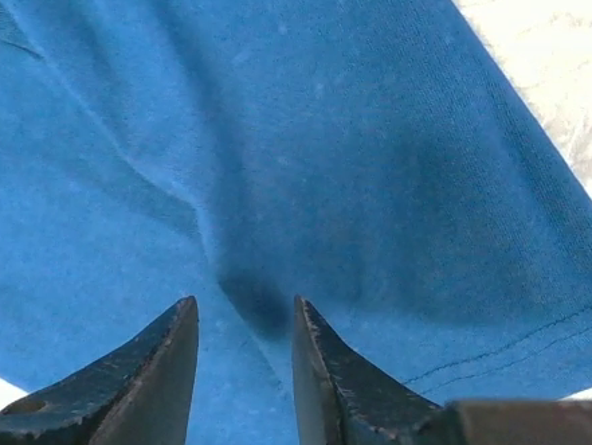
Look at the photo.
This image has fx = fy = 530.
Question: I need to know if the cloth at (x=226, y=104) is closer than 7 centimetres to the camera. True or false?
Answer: false

